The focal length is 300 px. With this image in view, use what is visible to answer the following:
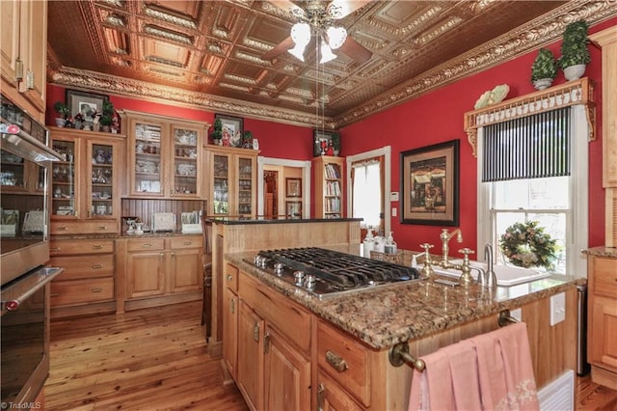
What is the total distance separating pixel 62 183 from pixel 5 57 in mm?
3099

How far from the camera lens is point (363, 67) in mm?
3721

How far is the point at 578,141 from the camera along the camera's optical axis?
2438mm

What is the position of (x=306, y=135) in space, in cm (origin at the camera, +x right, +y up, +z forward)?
(-4, 127, 544)

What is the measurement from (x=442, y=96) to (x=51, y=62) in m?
4.60

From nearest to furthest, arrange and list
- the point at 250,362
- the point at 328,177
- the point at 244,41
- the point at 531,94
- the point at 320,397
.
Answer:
1. the point at 320,397
2. the point at 250,362
3. the point at 531,94
4. the point at 244,41
5. the point at 328,177

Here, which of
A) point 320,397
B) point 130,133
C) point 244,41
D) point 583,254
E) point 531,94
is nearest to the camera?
point 320,397

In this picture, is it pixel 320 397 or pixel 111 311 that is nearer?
pixel 320 397

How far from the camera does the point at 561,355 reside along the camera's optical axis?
1253 millimetres

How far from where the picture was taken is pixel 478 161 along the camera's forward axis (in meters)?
3.21

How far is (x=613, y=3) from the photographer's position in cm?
230

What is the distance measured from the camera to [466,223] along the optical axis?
3357mm

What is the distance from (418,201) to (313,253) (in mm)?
2492

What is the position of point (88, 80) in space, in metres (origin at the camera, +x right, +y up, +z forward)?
(-2.82, 1.60, 3.83)

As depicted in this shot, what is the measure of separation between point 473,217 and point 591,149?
115 centimetres

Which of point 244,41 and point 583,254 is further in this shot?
point 244,41

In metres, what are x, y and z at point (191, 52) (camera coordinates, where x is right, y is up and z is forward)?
(-1.34, 1.74, 3.42)

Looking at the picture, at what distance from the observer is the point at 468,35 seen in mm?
2957

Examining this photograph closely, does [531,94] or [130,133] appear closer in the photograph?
[531,94]

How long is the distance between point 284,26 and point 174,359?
10.5 feet

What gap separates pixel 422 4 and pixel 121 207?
13.6 feet

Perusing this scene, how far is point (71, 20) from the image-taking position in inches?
110

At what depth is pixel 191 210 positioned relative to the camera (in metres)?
4.43
